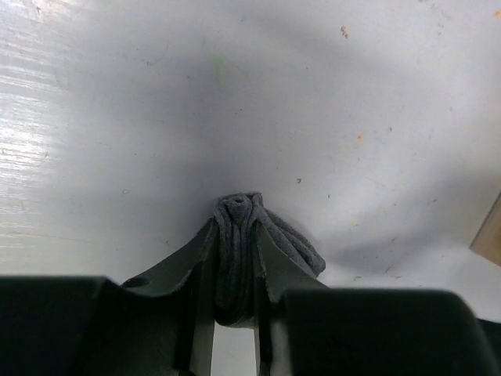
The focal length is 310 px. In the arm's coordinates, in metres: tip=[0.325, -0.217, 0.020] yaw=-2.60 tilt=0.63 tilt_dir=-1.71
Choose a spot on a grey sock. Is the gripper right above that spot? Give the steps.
Grey sock: at (237, 211)
Going straight down, the gripper lands at: (237, 226)
Gap right in the picture ≈ 0.001 m
Gap up in the picture ≈ 0.006 m
Picture right, in the arm's axes = (cos(yaw), sin(yaw)) = (cos(-2.60), sin(-2.60)) = (-0.857, -0.516)
Picture up, in the arm's axes = (-sin(yaw), cos(yaw)) = (0.516, -0.857)
Move = gap right · picture right + gap up · picture up = 0.001 · (-0.857, -0.516) + 0.006 · (0.516, -0.857) = (0.002, -0.006) m
Target = tip + move = (0.325, -0.217) + (0.002, -0.006) = (0.327, -0.223) m
Distance to move = √(0.002² + (-0.006)²) = 0.006 m
Lined up (within 0.02 m)? 0.006 < 0.02, so yes
